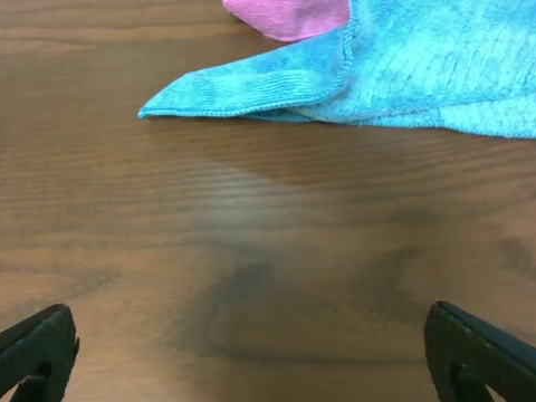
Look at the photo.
Horizontally, the blue cloth seen at (485, 67) is offset from the gripper to the right.
Only counting the approach direction, the blue cloth seen at (485, 67) is forward of the fingertip plane by 17 cm.
In image space, the end effector points at the blue cloth seen at (485, 67) after moving up.
